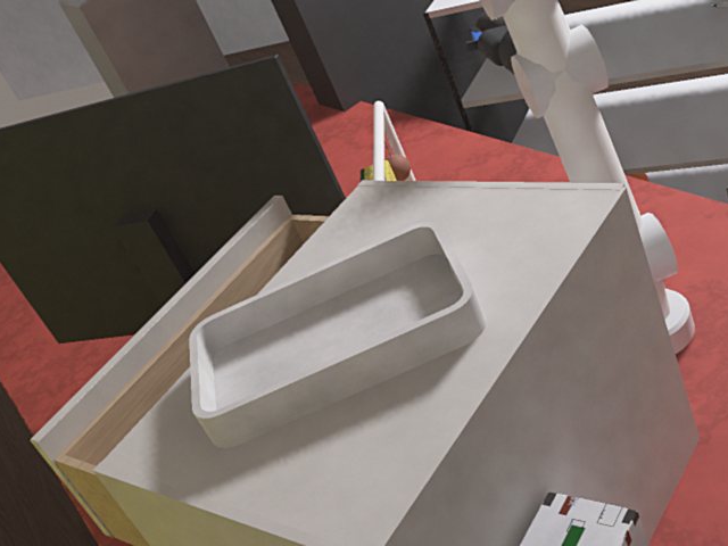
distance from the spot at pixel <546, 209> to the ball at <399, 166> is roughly 56 cm
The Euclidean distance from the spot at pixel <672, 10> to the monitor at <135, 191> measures 109 cm.
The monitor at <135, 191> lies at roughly 120 cm from the camera.
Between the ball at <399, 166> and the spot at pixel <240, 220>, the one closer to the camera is the spot at pixel <240, 220>.
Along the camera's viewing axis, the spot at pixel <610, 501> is 84 cm out.
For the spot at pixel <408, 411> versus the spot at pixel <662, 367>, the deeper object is the spot at pixel <662, 367>.
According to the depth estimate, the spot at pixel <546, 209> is 84 cm from the camera.
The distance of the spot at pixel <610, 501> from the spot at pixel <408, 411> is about 24 cm.
